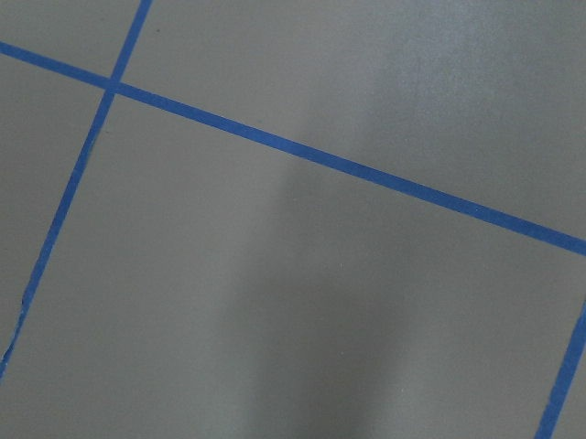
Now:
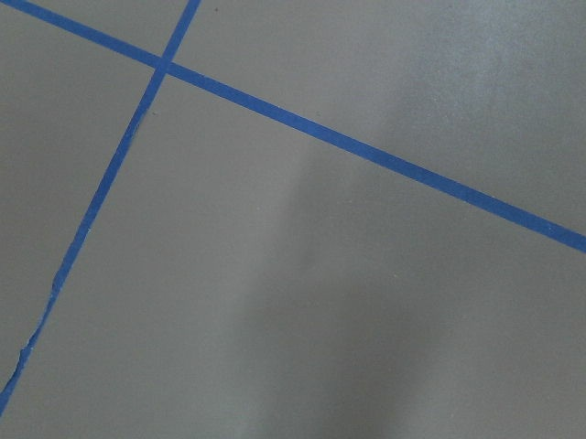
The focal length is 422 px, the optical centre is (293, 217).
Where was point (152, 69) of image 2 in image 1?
[102, 90]
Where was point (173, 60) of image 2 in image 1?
[122, 81]
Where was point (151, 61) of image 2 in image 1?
[100, 82]
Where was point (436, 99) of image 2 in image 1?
[365, 100]
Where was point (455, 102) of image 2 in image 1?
[382, 103]
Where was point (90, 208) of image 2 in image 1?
[52, 225]
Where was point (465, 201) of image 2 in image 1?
[398, 192]
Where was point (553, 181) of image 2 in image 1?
[475, 168]
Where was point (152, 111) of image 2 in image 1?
[105, 129]
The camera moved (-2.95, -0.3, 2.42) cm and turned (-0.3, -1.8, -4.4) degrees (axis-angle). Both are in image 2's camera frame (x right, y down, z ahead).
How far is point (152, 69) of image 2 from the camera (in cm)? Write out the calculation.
In image 1: (102, 90)
Lens distortion: small
With the camera's turn undone = (102, 90) rotated by (0.3, 1.8, 4.4) degrees = (128, 76)
Parallax in x = 128 - 152 = -24 px
Pixels from centre = 128 - 293 = -165 px
Depth = (focal length · move right - pixels from centre · move ahead) / parallax = (422 · (-2.95) - (-165) · 2.42) / (-24) = (-1244.9 - (-399.3)) / (-24) = -845.6 / (-24) = 35.2 cm
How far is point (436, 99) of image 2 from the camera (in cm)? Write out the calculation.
In image 1: (365, 100)
Lens distortion: small
With the camera's turn undone = (365, 100) rotated by (0.3, 1.8, 4.4) degrees = (388, 103)
Parallax in x = 388 - 436 = -48 px
Pixels from centre = 388 - 293 = 95 px
Depth = (focal length · move right - pixels from centre · move ahead) / parallax = (422 · (-2.95) - 95 · 2.42) / (-48) = (-1244.9 - 229.9) / (-48) = -1474.8 / (-48) = 30.7 cm
